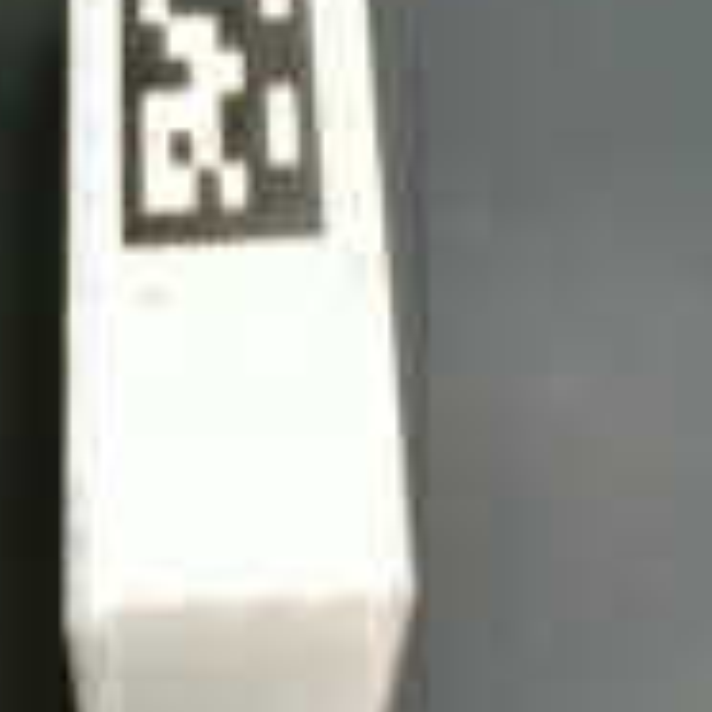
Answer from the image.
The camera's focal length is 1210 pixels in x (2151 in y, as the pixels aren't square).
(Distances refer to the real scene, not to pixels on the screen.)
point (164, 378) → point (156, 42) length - 22 millimeters
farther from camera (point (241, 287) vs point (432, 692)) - Point (432, 692)
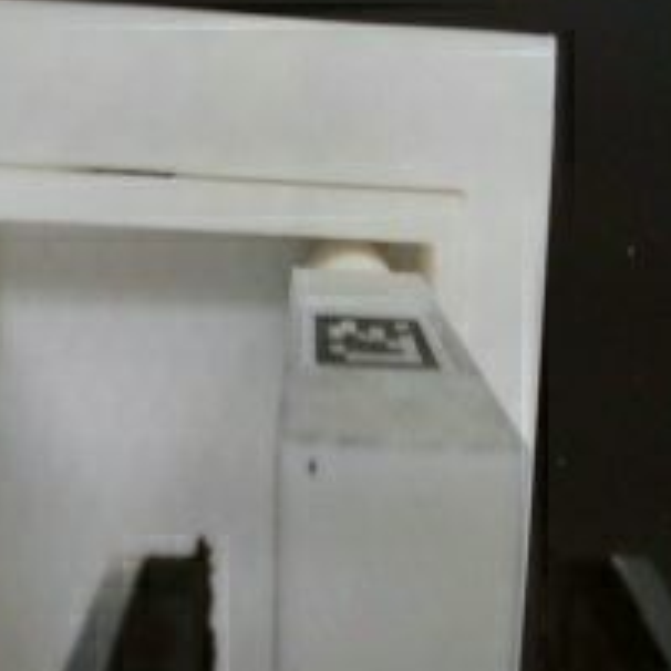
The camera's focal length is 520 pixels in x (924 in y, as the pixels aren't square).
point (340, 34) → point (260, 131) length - 22 millimeters
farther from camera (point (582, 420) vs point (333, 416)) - Point (582, 420)
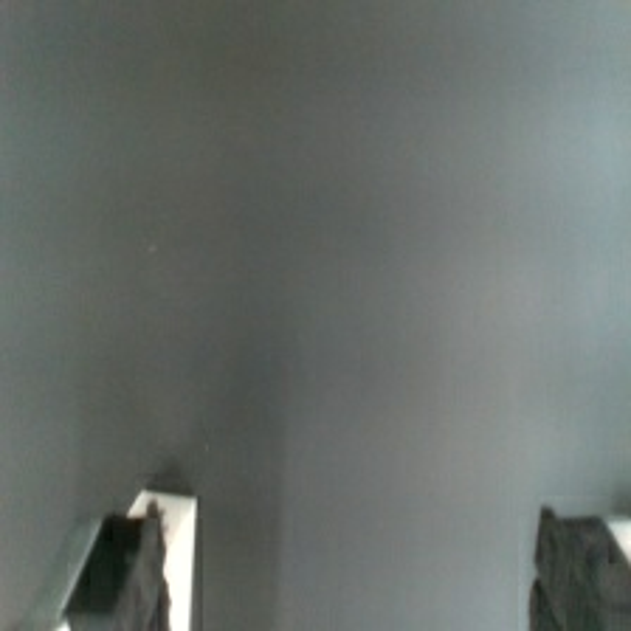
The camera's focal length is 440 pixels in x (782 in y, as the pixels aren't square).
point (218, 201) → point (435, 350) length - 90 millimeters
